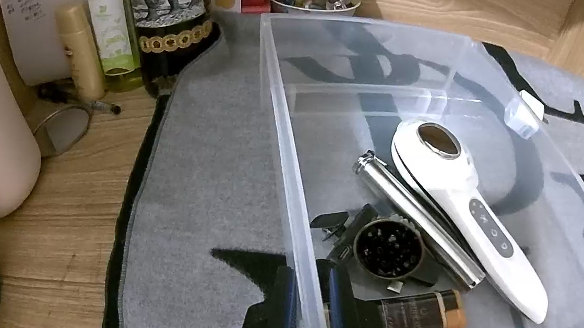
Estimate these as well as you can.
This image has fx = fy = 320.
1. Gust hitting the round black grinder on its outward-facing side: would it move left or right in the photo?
left
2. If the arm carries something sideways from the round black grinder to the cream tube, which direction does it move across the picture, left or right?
left
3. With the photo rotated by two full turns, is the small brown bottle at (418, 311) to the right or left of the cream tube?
right
